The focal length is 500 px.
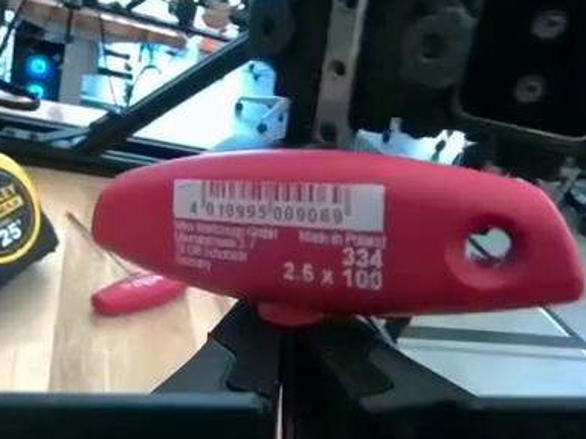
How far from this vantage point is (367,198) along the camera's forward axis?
0.243ft

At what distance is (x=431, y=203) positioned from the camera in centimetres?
7.4

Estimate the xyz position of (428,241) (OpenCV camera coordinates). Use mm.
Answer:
(19, 3, 75)

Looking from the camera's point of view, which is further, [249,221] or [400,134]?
[400,134]

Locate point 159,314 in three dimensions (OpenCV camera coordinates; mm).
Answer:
(-92, 65, 331)

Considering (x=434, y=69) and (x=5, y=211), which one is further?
(x=5, y=211)

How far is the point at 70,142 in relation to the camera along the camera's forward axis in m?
0.453

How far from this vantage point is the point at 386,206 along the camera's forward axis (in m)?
0.074

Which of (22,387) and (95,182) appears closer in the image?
(22,387)

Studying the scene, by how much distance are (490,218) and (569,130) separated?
0.100m

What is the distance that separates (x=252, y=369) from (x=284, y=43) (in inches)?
5.12

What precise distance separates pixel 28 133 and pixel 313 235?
1.449 feet

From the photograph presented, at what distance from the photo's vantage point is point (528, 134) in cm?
15.9

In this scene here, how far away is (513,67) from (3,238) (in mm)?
263

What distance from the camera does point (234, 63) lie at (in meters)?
0.419

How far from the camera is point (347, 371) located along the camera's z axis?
6.6 centimetres

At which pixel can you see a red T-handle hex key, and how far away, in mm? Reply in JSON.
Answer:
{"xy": [339, 246], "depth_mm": 76}

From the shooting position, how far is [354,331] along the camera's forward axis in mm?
78
